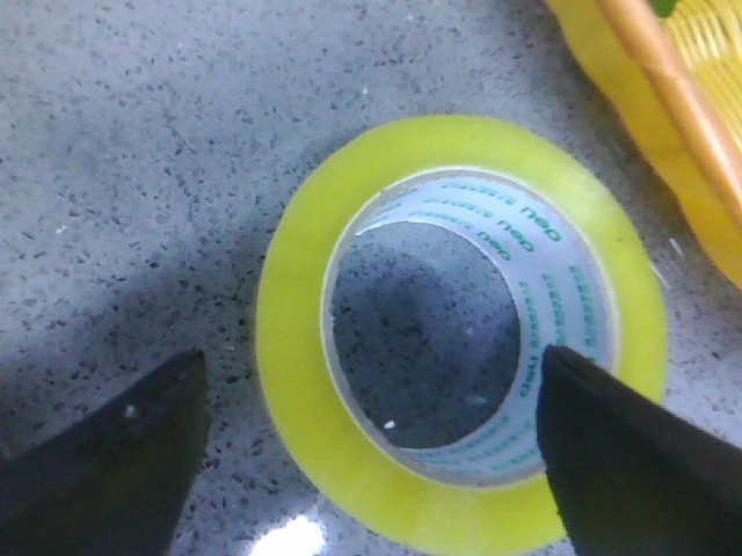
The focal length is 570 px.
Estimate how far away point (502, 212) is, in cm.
16.9
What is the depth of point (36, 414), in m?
0.154
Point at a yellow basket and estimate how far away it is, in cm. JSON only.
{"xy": [668, 72], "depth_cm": 15.2}
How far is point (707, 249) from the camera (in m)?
0.195
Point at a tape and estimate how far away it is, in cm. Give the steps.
Location: (478, 178)
Edges: (333, 500), (573, 160)
Apparent span = √((573 − 333)² + (500 − 160)²) = 416 px
Actual span ≈ 10.7 cm
Distance = focal length × actual span / apparent span = 570 × 10.7 / 416 = 14.7 cm
